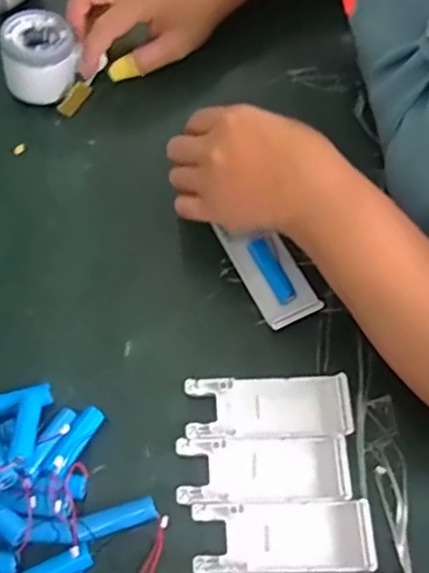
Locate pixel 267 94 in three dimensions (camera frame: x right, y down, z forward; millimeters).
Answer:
(45, -164, 544)

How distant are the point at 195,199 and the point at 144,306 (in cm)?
8.8

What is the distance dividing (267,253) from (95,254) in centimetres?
12.7

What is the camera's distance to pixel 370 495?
0.394 m

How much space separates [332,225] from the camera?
0.373 metres

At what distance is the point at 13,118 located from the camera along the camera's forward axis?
1.745 feet

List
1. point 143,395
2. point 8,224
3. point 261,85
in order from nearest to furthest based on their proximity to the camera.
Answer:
point 143,395, point 8,224, point 261,85

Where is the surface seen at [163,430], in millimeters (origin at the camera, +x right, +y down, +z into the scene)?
(-33, 94, 413)

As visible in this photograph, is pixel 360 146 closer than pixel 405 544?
No

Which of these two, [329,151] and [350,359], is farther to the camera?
[350,359]

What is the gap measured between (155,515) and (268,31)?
1.458ft

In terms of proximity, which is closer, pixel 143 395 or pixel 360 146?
pixel 143 395

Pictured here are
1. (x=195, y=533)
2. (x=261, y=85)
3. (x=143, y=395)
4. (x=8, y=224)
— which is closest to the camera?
(x=195, y=533)

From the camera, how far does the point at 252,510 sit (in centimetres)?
38.6

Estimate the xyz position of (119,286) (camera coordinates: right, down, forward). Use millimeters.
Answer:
(-70, 0, 461)

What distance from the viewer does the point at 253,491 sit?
397 mm

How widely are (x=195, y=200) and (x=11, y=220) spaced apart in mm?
163

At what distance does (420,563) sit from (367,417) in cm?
8.8

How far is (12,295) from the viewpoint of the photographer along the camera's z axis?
460 millimetres

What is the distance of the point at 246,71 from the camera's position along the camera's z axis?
0.568m

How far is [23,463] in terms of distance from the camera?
374 millimetres

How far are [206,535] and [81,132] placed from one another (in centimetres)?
33.7

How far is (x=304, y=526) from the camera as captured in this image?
0.385 meters
